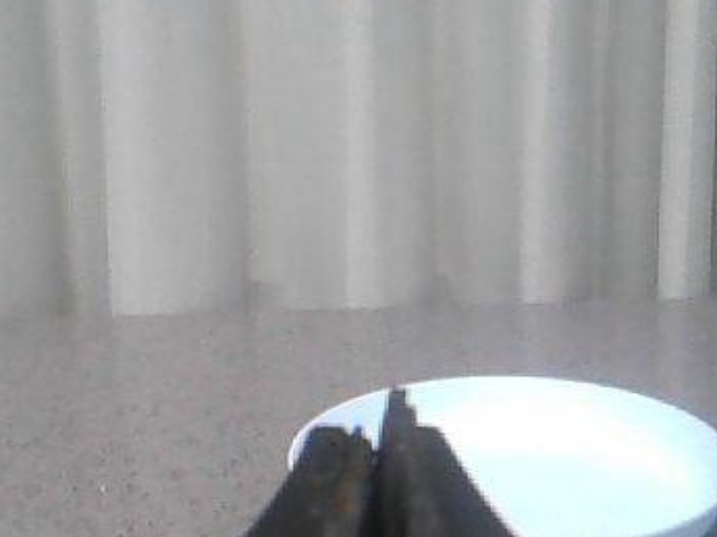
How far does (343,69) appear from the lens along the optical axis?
73.1 cm

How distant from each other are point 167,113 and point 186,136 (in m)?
0.021

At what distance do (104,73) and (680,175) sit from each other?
42.3cm

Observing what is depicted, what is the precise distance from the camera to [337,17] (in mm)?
725

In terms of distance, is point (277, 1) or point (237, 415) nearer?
point (237, 415)

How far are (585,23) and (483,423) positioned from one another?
1.163 ft

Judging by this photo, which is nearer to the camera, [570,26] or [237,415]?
[237,415]

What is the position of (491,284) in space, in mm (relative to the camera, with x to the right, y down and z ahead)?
(102, 12, 780)

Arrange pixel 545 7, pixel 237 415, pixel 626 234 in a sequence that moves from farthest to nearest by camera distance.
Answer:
pixel 626 234
pixel 545 7
pixel 237 415

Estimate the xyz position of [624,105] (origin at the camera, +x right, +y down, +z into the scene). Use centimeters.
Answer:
(19.7, -12.1, 75.1)

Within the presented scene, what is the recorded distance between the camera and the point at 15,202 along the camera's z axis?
75.4 centimetres

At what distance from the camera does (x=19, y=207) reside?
75.6cm

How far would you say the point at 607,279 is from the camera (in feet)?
2.556

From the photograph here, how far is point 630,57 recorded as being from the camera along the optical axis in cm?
74.3

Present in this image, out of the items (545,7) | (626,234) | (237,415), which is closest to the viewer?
(237,415)

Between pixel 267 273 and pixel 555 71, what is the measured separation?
0.854 feet

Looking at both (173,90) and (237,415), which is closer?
(237,415)

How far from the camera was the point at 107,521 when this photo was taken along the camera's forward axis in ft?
1.385

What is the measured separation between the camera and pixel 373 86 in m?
0.731

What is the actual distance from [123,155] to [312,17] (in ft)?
0.549

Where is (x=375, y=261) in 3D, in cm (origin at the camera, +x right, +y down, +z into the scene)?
(1.2, -0.5, 75.9)

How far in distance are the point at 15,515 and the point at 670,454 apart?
0.282 meters

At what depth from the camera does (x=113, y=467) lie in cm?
48.0
